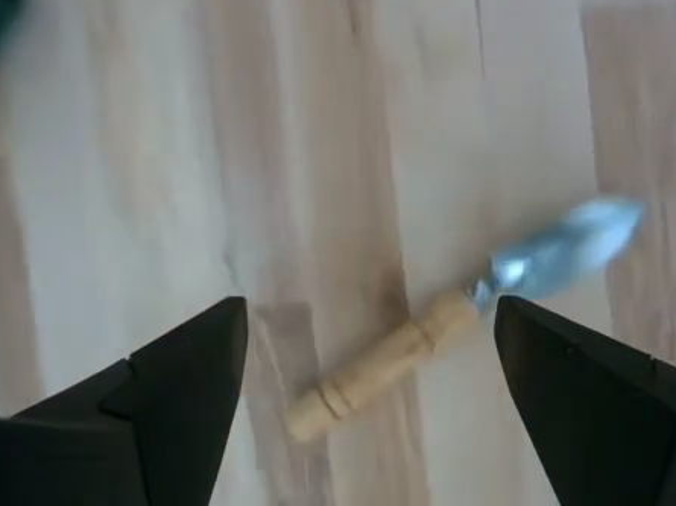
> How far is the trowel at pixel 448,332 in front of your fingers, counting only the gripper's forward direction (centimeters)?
10.6
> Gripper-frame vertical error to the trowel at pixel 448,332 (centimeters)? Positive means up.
-6.5
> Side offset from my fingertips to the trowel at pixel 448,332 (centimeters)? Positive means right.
4.5
